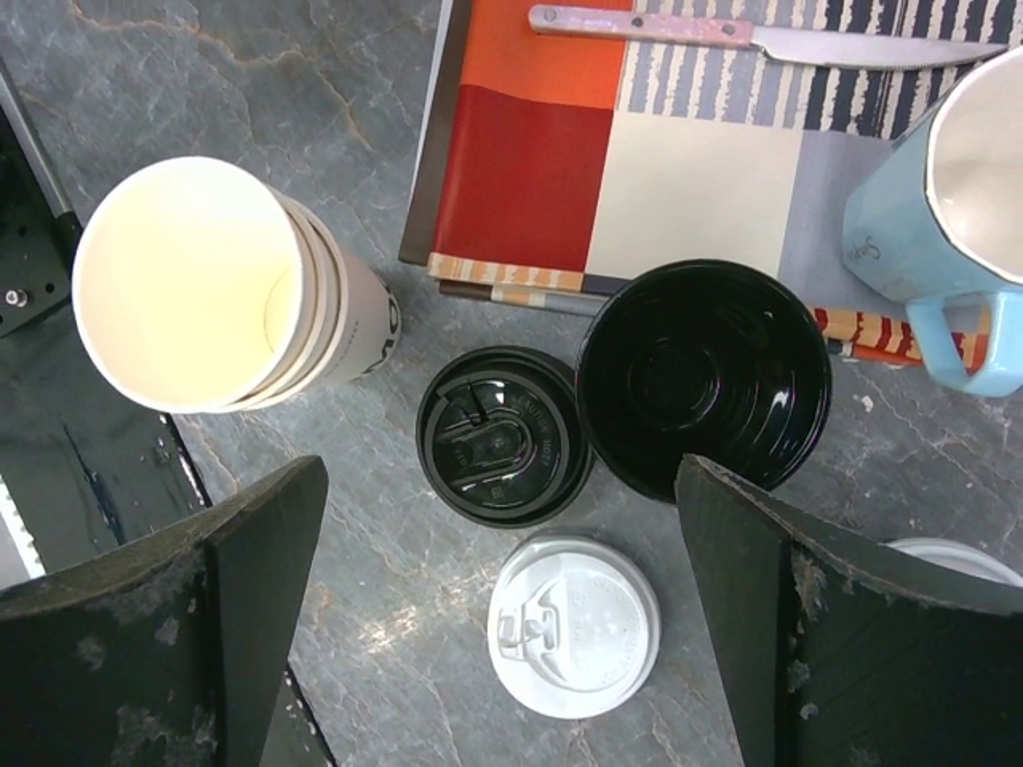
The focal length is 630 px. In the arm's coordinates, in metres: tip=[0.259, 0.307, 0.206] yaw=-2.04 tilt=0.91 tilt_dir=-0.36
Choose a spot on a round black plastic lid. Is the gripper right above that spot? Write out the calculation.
Round black plastic lid: pixel (505, 454)
Spot straight below the gripper: (544, 440)
Gap right in the picture ≈ -0.018 m
Gap up in the picture ≈ -0.006 m
Picture right, in the arm's axes = (cos(yaw), sin(yaw)) = (cos(-2.04), sin(-2.04)) = (-0.452, -0.892)
Picture up, in the arm's axes = (-sin(yaw), cos(yaw)) = (0.892, -0.452)
Move = gap right * picture right + gap up * picture up = -0.018 * (-0.452, -0.892) + (-0.006) * (0.892, -0.452) = (0.003, 0.019) m
Goal = tip + move = (0.259, 0.307) + (0.003, 0.019) = (0.262, 0.326) m
Length of the move = sqrt(0.003^2 + 0.019^2) = 0.019 m
Lined up (within 0.02 m)? 0.019 < 0.02, so yes
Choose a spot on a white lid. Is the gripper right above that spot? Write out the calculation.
White lid: pixel (573, 623)
Spot straight below the gripper: (544, 440)
Gap right in the picture ≈ 0.011 m
Gap up in the picture ≈ -0.094 m
Picture right, in the arm's axes = (cos(yaw), sin(yaw)) = (cos(-2.04), sin(-2.04)) = (-0.452, -0.892)
Picture up, in the arm's axes = (-sin(yaw), cos(yaw)) = (0.892, -0.452)
Move = gap right * picture right + gap up * picture up = 0.011 * (-0.452, -0.892) + (-0.094) * (0.892, -0.452) = (-0.089, 0.033) m
Goal = tip + move = (0.259, 0.307) + (-0.089, 0.033) = (0.170, 0.340) m
Length of the move = sqrt((-0.089)^2 + 0.033^2) = 0.095 m
Lined up (within 0.02 m)? 0.095 >= 0.02, so no
